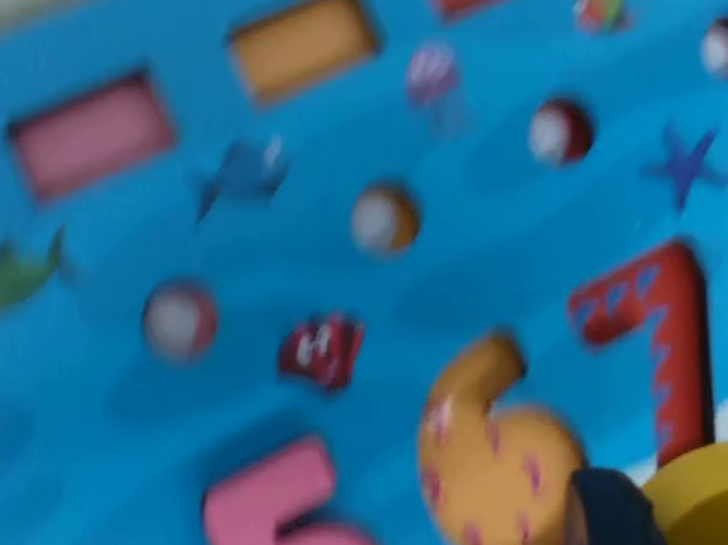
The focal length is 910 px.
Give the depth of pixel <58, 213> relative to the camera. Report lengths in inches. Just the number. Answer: 7.1
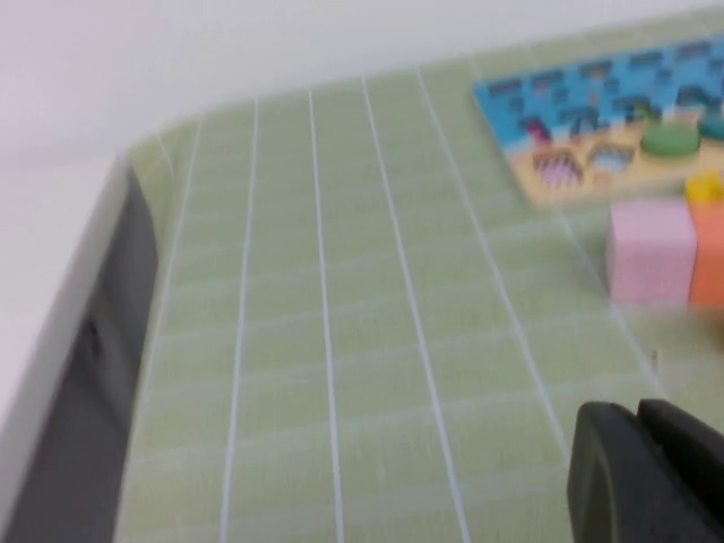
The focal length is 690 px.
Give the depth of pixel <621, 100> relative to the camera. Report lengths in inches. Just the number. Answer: 20.4
